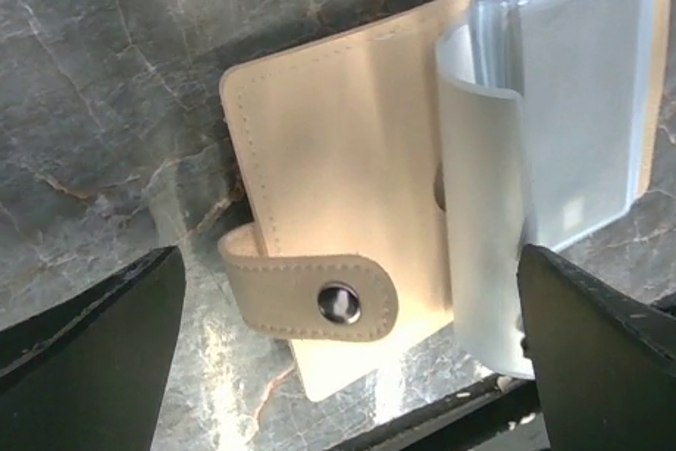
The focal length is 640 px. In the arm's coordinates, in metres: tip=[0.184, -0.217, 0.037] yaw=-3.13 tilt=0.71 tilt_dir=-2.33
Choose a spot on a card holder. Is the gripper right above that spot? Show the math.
Card holder: at (319, 226)
Going straight down, the gripper lands at: (349, 263)
Error right in the image ≈ 0.002 m
Error up in the image ≈ 0.002 m
Image right, in the arm's axes = (cos(yaw), sin(yaw)) = (cos(-3.13), sin(-3.13)) = (-1.000, -0.012)
Image up, in the arm's axes = (-sin(yaw), cos(yaw)) = (0.012, -1.000)
Move = error right × image right + error up × image up = 0.002 × (-1.000, -0.012) + 0.002 × (0.012, -1.000) = (-0.002, -0.002) m
New position = tip + move = (0.184, -0.217) + (-0.002, -0.002) = (0.182, -0.219) m
Distance to move = √((-0.002)² + (-0.002)²) = 0.003 m
Lined up (within 0.02 m)? 0.003 < 0.02, so yes
